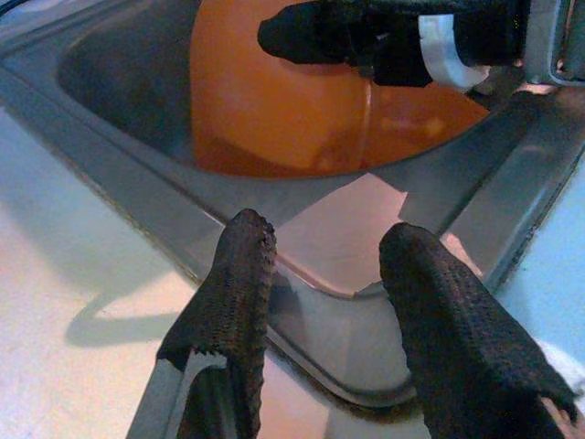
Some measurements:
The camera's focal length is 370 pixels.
<question>What depth does the camera see pixel [557, 349] at?</question>
<answer>101 mm</answer>
<question>Find the depth of pixel [343, 154].</question>
<answer>261 mm</answer>
<question>How much is the distance from pixel [198, 222] to pixel [207, 213]?</question>
<answer>5 mm</answer>
<question>Tell me the distance between the camera and pixel [50, 181].</question>
<answer>184 mm</answer>
<question>How far from the camera would you say pixel [463, 291] is?</question>
<answer>67 mm</answer>
<question>In the actual world, pixel [463, 291] is how far from pixel [196, 179]?</question>
<answer>117 mm</answer>
